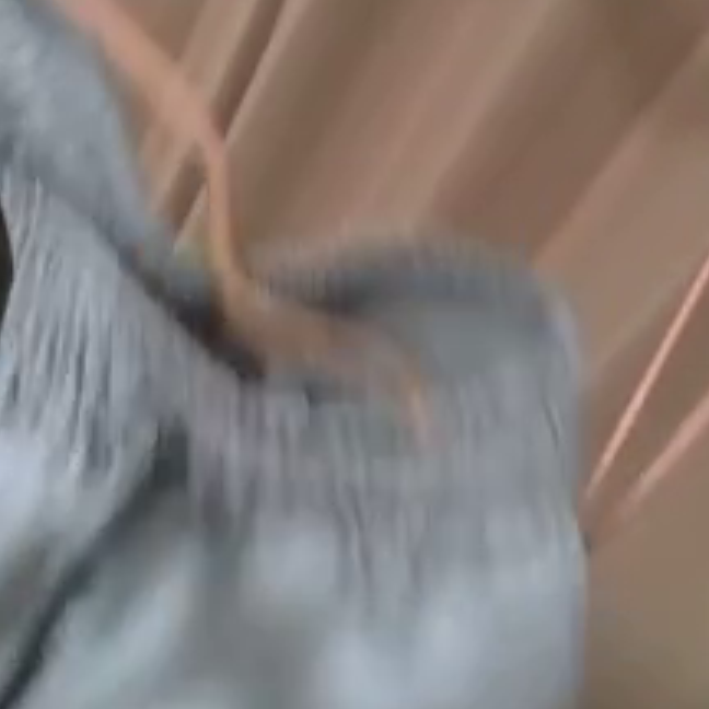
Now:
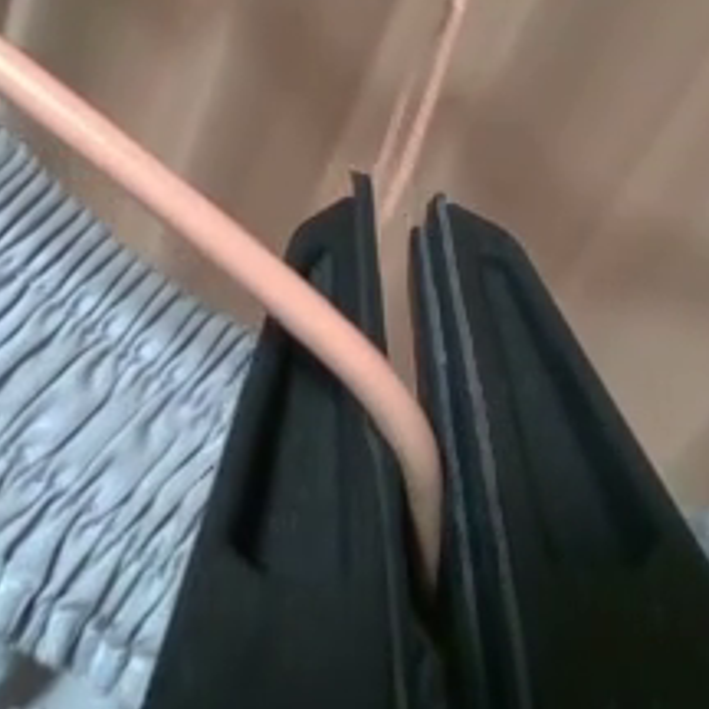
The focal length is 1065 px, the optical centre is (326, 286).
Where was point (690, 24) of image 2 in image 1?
out of view
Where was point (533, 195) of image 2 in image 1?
out of view
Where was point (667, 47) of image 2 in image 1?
out of view
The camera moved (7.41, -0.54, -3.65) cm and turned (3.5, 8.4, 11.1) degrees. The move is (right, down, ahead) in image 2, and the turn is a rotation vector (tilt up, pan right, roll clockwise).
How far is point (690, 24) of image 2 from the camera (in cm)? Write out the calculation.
Same point in image 1: out of view, so can't triangulate
Estimated depth ≈ 57.4 cm
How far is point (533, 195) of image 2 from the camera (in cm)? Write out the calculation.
Same point in image 1: out of view, so can't triangulate
Estimated depth ≈ 65.9 cm
